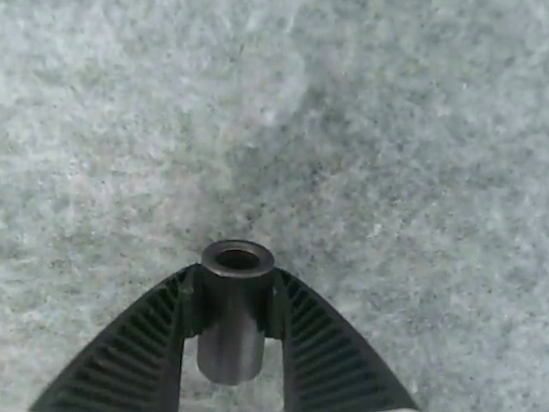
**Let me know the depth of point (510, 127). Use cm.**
13.0

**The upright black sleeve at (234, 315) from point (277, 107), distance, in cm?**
5.7

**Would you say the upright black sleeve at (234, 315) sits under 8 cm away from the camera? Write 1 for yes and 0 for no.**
0

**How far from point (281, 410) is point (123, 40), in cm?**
11.6

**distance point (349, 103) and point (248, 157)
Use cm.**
3.2

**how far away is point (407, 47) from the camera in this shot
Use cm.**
12.5

